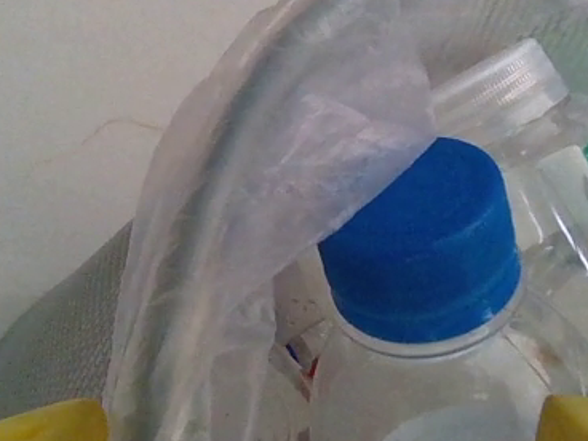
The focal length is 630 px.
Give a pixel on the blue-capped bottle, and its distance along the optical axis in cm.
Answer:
(416,245), 9.9 cm

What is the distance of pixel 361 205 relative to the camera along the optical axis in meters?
0.104

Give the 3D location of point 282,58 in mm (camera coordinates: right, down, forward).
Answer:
(-2, -27, 104)

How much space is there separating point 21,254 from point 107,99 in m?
0.111

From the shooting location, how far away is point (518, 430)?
12.3 cm

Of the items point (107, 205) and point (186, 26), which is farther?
point (186, 26)

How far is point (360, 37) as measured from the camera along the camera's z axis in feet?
0.370

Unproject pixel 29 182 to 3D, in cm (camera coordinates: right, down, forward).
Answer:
(-14.6, -2.1, 34.9)

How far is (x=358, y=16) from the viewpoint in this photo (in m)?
0.114

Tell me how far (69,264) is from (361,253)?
0.283 meters

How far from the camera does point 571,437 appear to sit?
0.082 m

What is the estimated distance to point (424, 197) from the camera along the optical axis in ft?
0.340

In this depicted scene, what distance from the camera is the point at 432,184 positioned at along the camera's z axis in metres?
0.104

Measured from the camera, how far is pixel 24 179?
34.7 cm

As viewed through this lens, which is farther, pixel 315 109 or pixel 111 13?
pixel 111 13

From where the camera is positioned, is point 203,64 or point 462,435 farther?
point 203,64

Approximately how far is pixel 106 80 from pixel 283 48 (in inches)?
12.42

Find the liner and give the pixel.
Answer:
(232,182)
